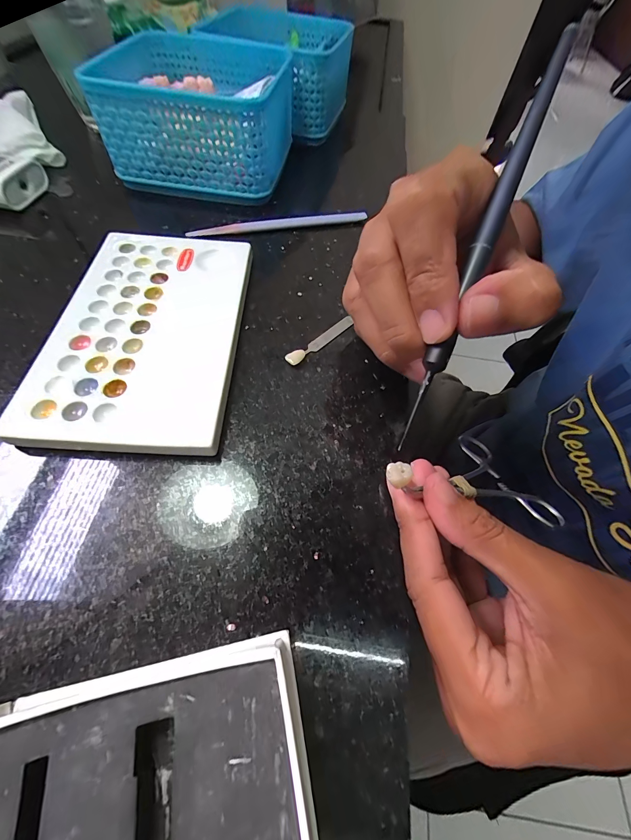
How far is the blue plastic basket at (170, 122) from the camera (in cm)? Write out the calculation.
Endpoints: (75, 75), (292, 75)
Physical size ≈ 18.5 cm
Size in the image = 292 - 75 = 217 px
Focal length ≈ 320 px
Depth = focal length · physical size / size in the image = 320 · 18.5 / 217 = 27.3 cm
